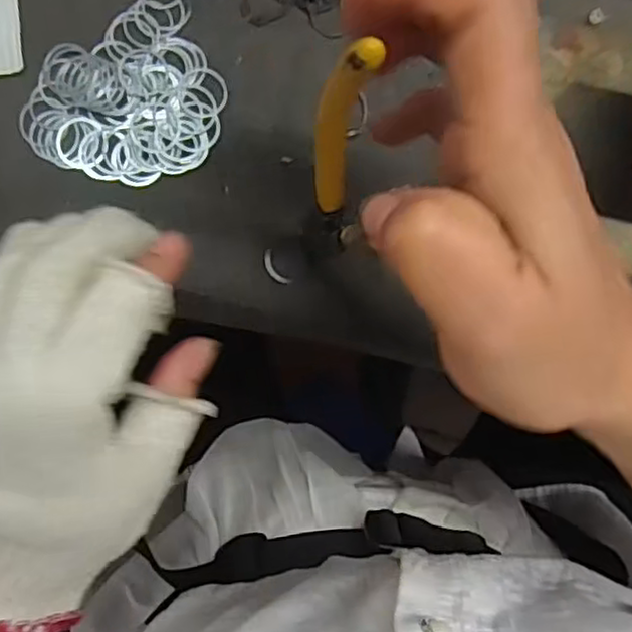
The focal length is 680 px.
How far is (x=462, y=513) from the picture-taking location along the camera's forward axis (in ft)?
1.17

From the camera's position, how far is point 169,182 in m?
0.30

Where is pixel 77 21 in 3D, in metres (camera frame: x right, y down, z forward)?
(-0.110, -0.133, 0.297)

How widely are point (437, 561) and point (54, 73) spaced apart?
25.9 cm

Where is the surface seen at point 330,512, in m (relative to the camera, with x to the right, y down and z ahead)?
(0.003, 0.102, 0.353)

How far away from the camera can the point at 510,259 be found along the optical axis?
0.583ft

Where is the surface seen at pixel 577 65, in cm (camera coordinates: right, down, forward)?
(10.3, -10.5, 32.8)

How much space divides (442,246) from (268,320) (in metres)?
0.15

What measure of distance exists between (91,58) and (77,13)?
0.83 inches

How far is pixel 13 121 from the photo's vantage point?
0.29 meters

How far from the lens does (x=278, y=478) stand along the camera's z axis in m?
0.37

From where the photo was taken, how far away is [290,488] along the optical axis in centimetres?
36.1

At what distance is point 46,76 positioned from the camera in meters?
0.29

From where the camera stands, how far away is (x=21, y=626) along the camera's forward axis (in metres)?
0.23

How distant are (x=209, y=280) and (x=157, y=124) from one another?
75 mm

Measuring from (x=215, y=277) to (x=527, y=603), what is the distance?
0.17 metres

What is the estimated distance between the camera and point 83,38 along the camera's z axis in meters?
0.30
